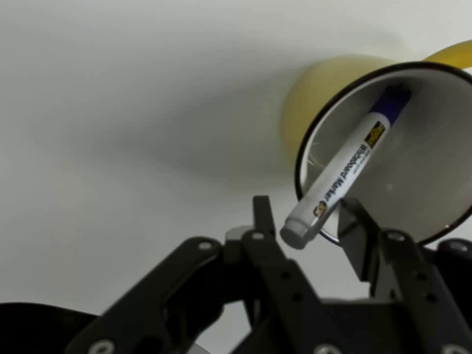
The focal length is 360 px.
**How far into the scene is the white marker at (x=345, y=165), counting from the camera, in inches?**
6.5 in

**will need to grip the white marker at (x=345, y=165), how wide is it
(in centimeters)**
1.4 cm

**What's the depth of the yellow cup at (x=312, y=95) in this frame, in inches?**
8.1 in

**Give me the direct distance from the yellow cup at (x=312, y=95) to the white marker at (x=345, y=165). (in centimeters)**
5.7 cm

